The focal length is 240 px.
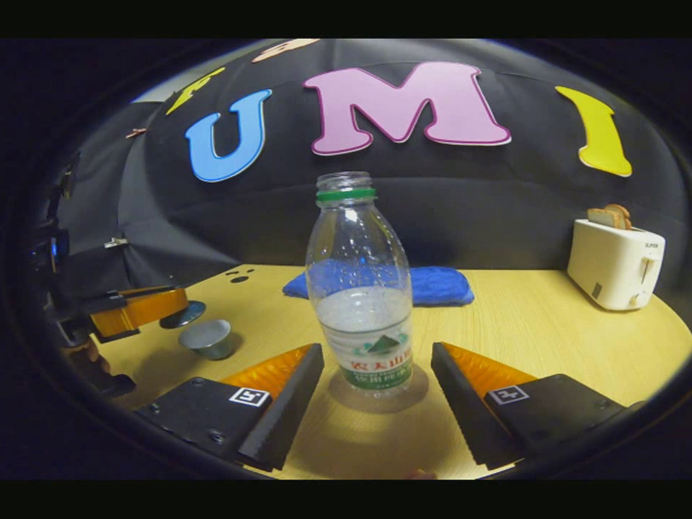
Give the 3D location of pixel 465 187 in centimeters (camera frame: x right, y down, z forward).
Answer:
(23.9, -17.5, 42.6)

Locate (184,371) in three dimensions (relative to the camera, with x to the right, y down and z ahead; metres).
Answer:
(-0.247, 0.175, 0.248)

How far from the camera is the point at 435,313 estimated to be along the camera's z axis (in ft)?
1.103

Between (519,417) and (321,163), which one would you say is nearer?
(519,417)

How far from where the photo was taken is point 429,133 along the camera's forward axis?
392 mm

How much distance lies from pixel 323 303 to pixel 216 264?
28.93 inches

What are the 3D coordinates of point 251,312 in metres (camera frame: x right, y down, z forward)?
(-0.184, 0.111, 0.424)

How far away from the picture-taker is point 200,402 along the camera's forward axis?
0.062m

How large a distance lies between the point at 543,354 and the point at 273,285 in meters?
0.550

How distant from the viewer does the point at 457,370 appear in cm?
9.9

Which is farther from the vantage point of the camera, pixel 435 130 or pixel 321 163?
pixel 321 163

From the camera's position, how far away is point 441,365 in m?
0.117

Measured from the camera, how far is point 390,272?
5.59 inches

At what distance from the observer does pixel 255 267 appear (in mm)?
728

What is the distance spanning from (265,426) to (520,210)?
0.563 meters

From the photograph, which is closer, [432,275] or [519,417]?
[519,417]

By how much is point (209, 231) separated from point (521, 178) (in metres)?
0.880

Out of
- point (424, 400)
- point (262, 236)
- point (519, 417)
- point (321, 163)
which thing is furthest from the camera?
point (262, 236)

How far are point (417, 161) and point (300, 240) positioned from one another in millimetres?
362

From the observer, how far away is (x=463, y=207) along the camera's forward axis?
1.464ft

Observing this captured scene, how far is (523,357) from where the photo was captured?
0.644 feet

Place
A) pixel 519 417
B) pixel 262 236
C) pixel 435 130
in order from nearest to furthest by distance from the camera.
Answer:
1. pixel 519 417
2. pixel 435 130
3. pixel 262 236

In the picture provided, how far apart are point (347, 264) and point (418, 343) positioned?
0.646ft
